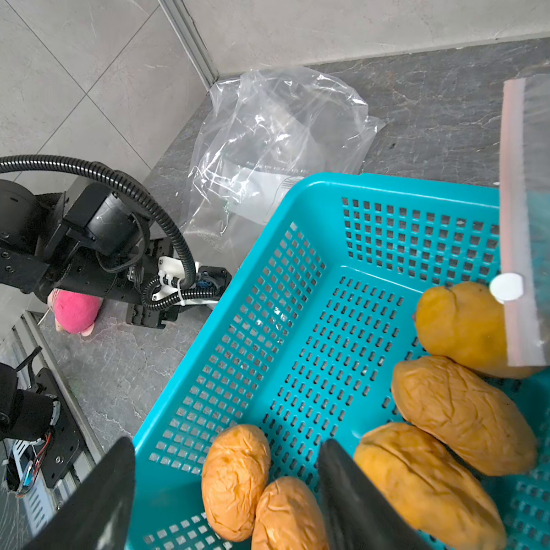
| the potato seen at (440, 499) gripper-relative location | right: 12.7 cm; down: 11.0 cm; forward: 5.0 cm |
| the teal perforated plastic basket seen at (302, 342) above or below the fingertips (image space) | above |
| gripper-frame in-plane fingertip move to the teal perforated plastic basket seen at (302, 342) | right: 7.7 cm; down: 12.6 cm |
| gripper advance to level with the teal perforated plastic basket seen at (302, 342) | 21.2 cm |
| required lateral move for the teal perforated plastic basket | right |
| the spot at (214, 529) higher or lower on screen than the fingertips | lower |
